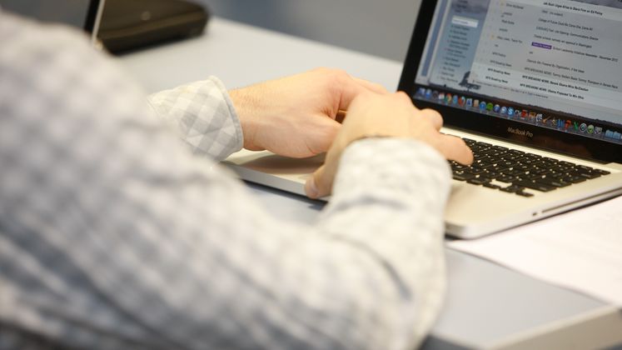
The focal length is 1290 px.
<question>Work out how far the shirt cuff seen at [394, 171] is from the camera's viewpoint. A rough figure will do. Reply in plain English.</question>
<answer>The distance from the camera to the shirt cuff seen at [394, 171] is 0.87 m.</answer>
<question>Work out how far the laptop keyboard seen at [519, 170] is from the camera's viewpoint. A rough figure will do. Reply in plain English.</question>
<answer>The distance from the camera to the laptop keyboard seen at [519, 170] is 1.10 m.</answer>
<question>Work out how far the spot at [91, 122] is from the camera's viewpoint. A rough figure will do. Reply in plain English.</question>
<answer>The distance from the camera to the spot at [91, 122] is 0.77 m.</answer>
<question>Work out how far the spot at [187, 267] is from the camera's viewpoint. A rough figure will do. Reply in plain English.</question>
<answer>The distance from the camera to the spot at [187, 267] is 0.78 m.</answer>
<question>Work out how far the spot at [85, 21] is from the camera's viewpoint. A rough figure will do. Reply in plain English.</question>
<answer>The distance from the camera to the spot at [85, 21] is 1.34 m.</answer>
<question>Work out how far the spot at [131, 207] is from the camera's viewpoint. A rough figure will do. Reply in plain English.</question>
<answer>The distance from the camera to the spot at [131, 207] is 0.77 m.</answer>
